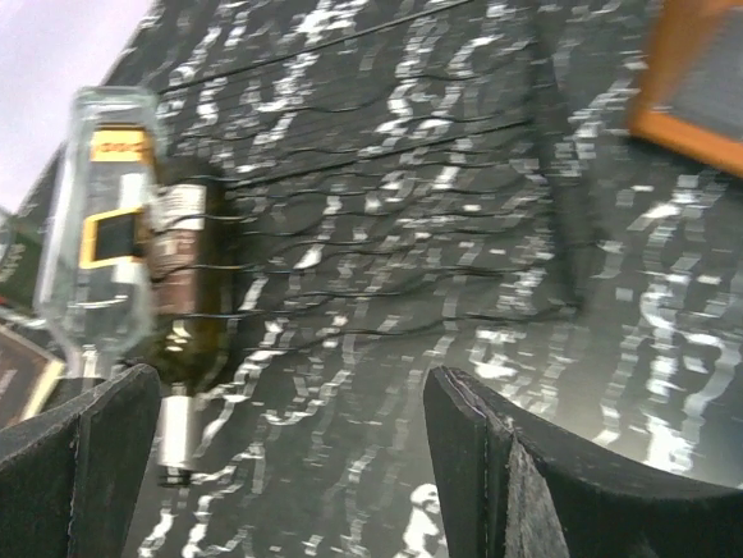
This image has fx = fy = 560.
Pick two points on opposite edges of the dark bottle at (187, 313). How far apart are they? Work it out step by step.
True size ≈ 28.8 cm
Opposite edges: (178, 485), (196, 158)
Size in pixels = √((196 - 178)² + (485 - 158)²) = 327 px
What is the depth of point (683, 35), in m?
0.375
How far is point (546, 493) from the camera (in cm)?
7.4
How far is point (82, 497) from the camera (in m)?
0.100
